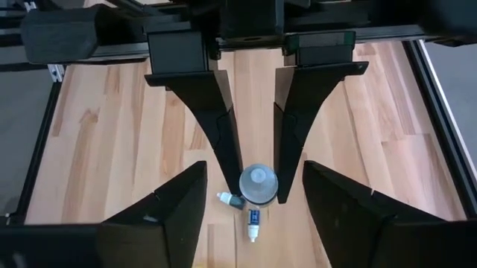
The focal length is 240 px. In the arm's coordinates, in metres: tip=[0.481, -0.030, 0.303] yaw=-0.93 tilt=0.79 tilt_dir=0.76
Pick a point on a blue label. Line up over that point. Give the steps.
Blue label: at (254, 213)
Spot straight below the gripper: (260, 173)
Offset right in the picture: about -0.017 m
Offset up in the picture: about 0.013 m, after correcting for the viewing angle (in raw pixels, the point is below the landing spot)
Picture right, in the arm's axes = (cos(yaw), sin(yaw)) = (cos(-0.93), sin(-0.93)) = (0.598, -0.802)
Picture up, in the arm's axes = (-sin(yaw), cos(yaw)) = (0.802, 0.598)
Move = offset right * picture right + offset up * picture up = -0.017 * (0.598, -0.802) + 0.013 * (0.802, 0.598) = (0.000, 0.021) m
Goal = tip + move = (0.481, -0.030) + (0.000, 0.021) = (0.481, -0.009) m
Distance to move = sqrt(0.000^2 + 0.021^2) = 0.021 m
Lined up already (within 0.02 m)? 0.021 >= 0.02, so no
